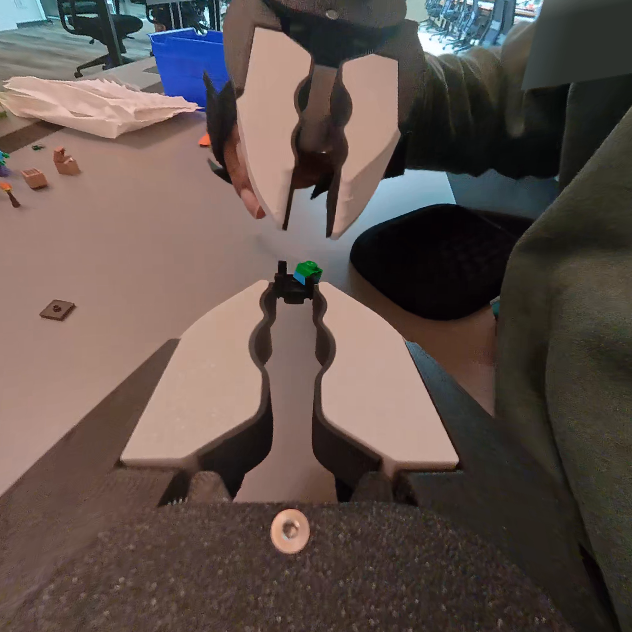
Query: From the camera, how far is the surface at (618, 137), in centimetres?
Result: 19.6 centimetres
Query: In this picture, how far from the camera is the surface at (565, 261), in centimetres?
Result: 21.1 centimetres
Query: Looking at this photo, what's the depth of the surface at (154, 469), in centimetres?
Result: 6.0 centimetres
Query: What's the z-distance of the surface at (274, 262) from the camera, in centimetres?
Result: 29.8 centimetres
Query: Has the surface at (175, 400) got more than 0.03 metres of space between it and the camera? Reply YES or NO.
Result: YES
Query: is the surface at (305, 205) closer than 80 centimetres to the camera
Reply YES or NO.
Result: YES
